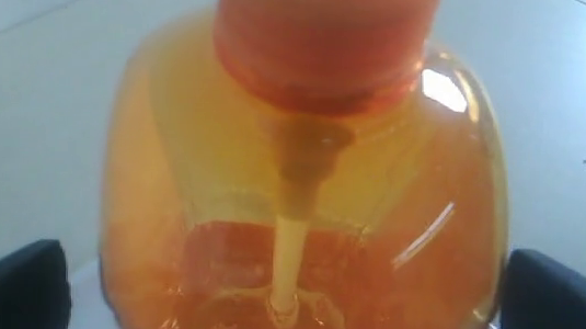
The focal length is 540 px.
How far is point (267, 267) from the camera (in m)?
0.306
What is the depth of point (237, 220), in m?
0.326
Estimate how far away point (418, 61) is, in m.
0.446
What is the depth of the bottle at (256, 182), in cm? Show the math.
True size ≈ 25.9 cm
Edges: (104, 182), (504, 182)
Apparent size = 504 - 104 = 400 px
Distance from the camera = focal length * true size / apparent size = 540 * 25.9 / 400 = 35.0 cm
